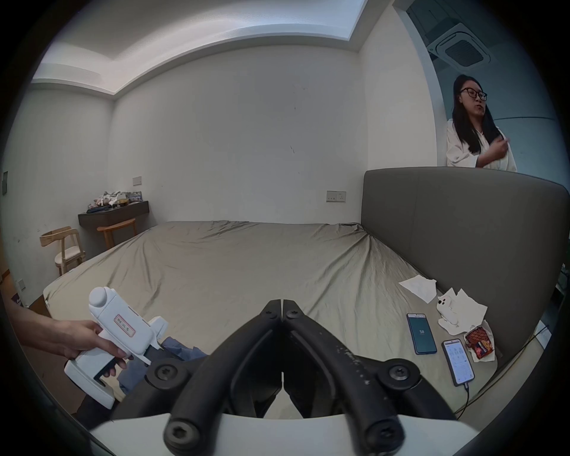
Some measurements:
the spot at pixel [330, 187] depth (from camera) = 1.408 meters
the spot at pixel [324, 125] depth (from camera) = 1.258 meters
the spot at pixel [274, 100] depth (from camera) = 1.207 meters
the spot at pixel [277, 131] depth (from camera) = 1.289 meters
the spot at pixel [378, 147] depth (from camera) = 1.102 meters
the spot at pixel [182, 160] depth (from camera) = 1.368 meters
